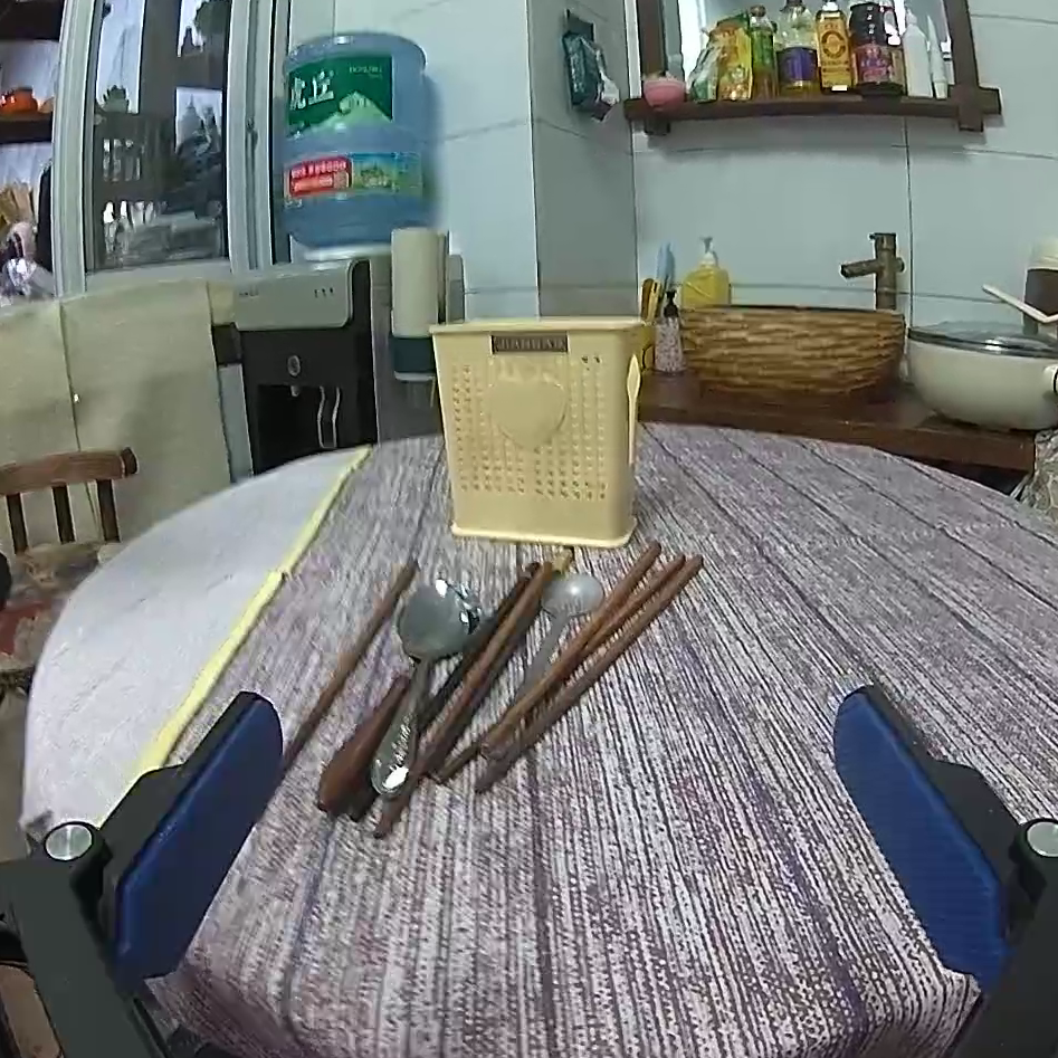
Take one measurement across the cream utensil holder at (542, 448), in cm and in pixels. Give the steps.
Actual span ≈ 13.6 cm
Opposite edges: (444, 433), (636, 433)
Span in the image = 636 - 444 = 192 px
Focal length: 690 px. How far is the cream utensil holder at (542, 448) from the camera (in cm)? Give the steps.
Distance = focal length * actual span / span in the image = 690 * 13.6 / 192 = 48.9 cm
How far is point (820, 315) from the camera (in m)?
0.897
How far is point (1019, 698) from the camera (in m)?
0.265
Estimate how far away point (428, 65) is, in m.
1.101
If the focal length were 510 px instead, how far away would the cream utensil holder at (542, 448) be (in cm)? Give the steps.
Distance = focal length * actual span / span in the image = 510 * 13.6 / 192 = 36.1 cm
